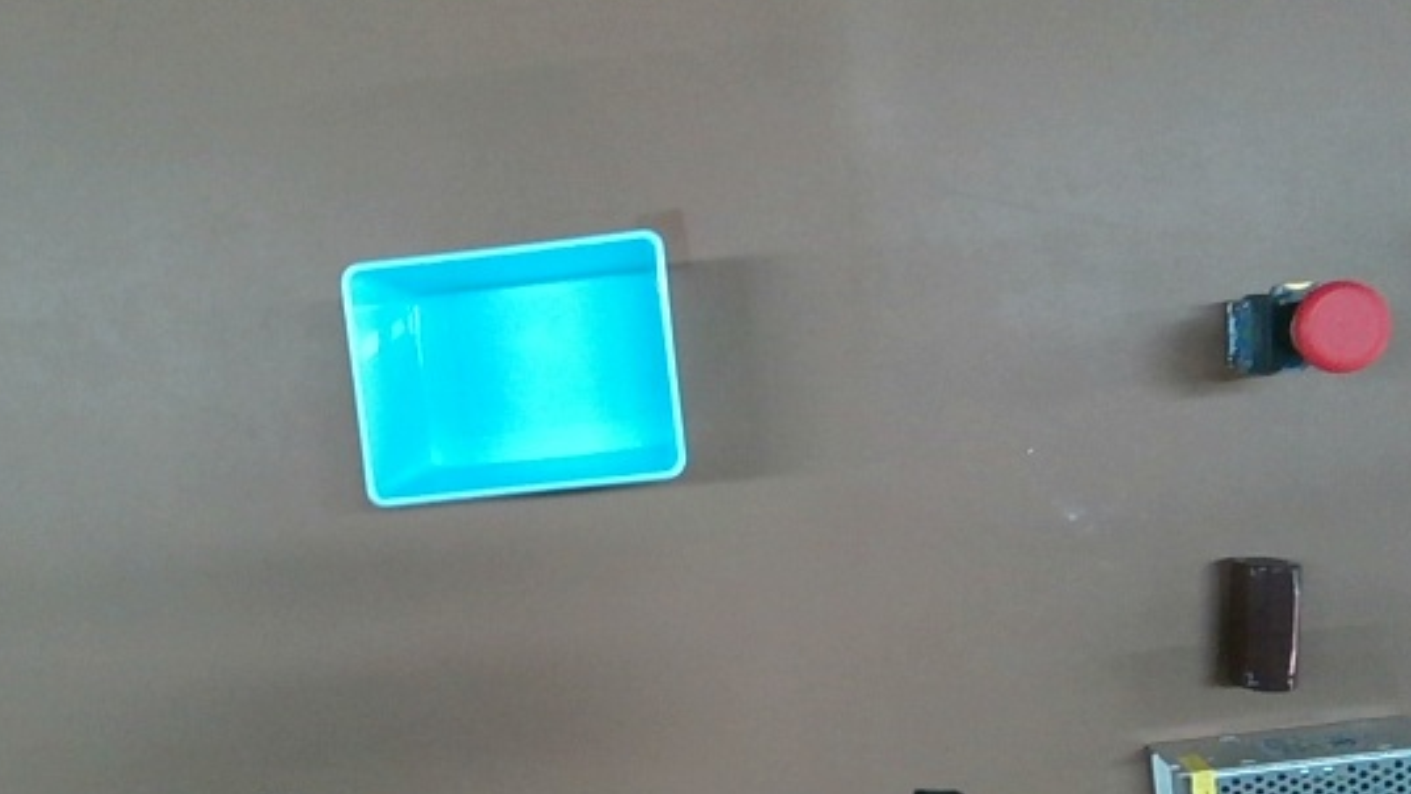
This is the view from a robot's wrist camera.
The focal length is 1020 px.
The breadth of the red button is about 4.0 cm.
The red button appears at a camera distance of 42.4 cm.
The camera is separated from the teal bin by 51.8 cm.
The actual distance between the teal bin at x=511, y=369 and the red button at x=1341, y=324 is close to 37.6 cm.
